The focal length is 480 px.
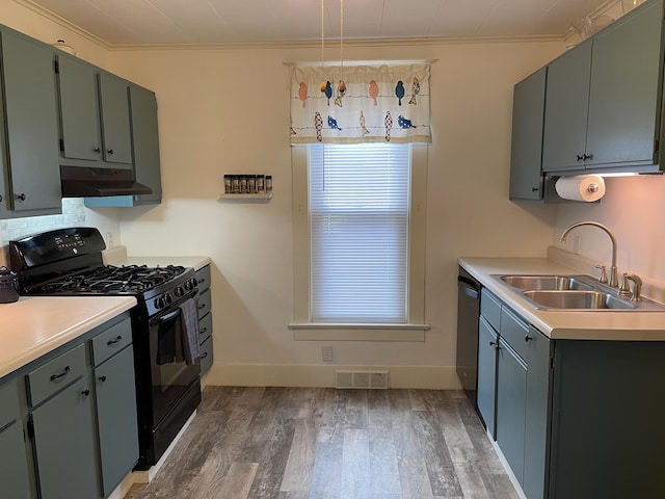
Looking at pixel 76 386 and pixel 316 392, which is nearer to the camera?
pixel 76 386

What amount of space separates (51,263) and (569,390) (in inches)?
106

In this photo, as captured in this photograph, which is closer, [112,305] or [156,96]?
[112,305]

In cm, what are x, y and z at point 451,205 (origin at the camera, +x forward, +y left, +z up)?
(354, -88, 32)

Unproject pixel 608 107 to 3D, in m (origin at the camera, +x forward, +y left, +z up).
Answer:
(2.10, -1.20, 0.62)

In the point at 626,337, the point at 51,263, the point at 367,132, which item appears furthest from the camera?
the point at 367,132

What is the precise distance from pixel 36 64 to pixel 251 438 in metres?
2.33

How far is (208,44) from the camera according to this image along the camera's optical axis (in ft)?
11.3

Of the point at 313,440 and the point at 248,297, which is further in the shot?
the point at 248,297

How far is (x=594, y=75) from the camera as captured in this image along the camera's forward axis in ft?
7.27

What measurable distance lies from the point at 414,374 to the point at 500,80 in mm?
2247

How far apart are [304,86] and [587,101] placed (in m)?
1.87

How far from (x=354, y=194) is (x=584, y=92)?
1.67 meters

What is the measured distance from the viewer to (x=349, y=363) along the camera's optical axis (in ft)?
12.2

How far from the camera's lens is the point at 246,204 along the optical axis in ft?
11.8

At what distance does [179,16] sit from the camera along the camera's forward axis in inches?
114

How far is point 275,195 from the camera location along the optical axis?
3.58 m

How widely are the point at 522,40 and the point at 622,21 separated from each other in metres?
1.45

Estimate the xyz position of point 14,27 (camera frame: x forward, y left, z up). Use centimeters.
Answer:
(258, 170, 119)

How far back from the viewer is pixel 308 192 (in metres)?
3.56

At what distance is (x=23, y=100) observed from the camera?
85.7 inches

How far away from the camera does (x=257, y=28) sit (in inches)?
124

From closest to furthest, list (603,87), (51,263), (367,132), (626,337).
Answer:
(626,337), (603,87), (51,263), (367,132)
